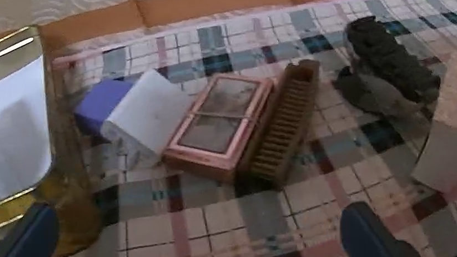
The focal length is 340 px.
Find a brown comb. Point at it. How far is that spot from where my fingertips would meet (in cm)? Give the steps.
Where the fingertips would meet: at (198, 196), depth ≈ 13.1 cm
Brown comb: at (274, 143), depth ≈ 17.9 cm
Ahead = object depth − fingertip depth = 17.9 − 13.1 = 4.8 cm
Right of the fingertips ≈ 4.1 cm
Down from the fingertips ≈ -1.6 cm
Distance = √(ahead² + right² + down²) = √(4.8² + 4.1² + (-1.6)²) = 6.5 cm
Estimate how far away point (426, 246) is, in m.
0.126
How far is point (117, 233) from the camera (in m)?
0.164
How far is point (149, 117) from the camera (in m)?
0.191
